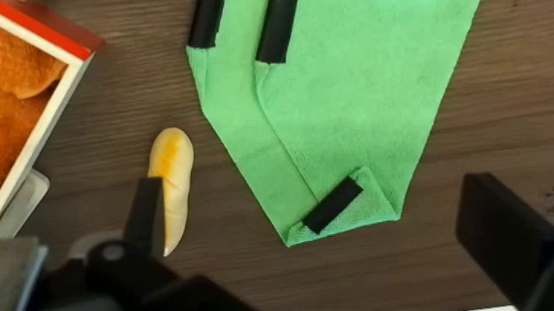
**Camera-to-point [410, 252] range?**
44.7 centimeters

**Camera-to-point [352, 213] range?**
41.1 centimeters

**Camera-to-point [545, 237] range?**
13.3 centimeters

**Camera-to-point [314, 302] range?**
45.0 centimeters

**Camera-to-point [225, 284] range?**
43.3 centimeters

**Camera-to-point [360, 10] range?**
37.2 centimeters

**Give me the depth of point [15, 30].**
26.4 centimeters

